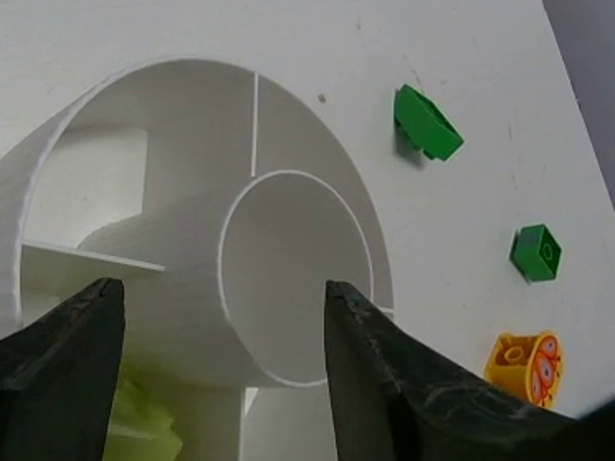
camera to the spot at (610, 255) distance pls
67cm
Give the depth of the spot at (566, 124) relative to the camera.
65cm
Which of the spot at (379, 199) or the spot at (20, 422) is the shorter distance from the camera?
the spot at (20, 422)
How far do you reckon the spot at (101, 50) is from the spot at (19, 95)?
5cm
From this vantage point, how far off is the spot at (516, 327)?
51cm
